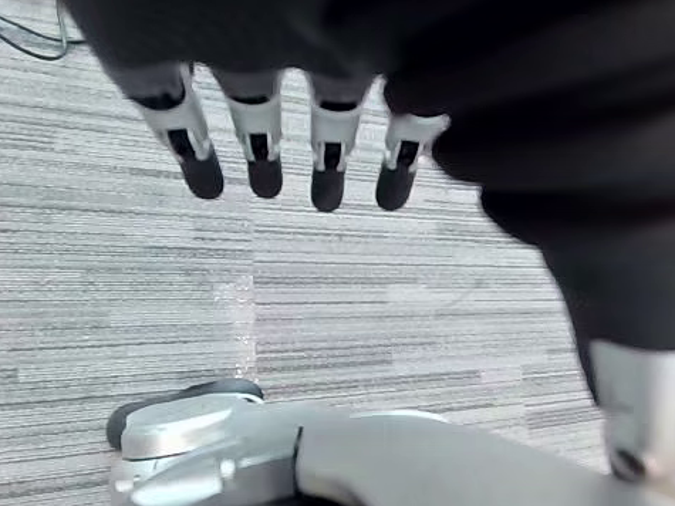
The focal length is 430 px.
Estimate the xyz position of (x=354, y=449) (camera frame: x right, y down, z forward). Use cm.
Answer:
(0.3, 3.3, 7.1)

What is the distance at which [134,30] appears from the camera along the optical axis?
0.240 ft

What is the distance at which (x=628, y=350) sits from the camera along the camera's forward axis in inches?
2.81

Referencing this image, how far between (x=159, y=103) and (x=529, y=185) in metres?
0.10

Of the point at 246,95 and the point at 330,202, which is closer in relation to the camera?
the point at 246,95

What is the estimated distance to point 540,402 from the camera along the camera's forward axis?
0.73 meters

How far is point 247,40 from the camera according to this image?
0.07m

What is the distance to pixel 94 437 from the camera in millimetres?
522

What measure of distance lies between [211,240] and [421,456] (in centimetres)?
57.5

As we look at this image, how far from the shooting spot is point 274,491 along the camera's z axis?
10.5cm

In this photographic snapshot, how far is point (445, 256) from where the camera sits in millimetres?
721

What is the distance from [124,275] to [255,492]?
0.53 metres

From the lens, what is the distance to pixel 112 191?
22.94 inches

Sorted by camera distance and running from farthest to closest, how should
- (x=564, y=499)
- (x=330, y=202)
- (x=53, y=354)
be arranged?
(x=53, y=354), (x=330, y=202), (x=564, y=499)

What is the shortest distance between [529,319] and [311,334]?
392 mm

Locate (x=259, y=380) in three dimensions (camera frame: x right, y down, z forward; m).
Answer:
(-0.110, 0.179, 0.591)

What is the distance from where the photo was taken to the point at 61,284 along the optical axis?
1.787ft

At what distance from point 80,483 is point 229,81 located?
59.1 centimetres

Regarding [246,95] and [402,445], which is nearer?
[402,445]

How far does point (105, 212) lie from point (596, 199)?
621 mm

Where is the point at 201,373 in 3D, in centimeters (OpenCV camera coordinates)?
(-18.4, 16.2, 56.5)

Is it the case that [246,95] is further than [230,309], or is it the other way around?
[230,309]

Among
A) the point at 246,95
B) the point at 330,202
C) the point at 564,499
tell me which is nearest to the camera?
the point at 564,499
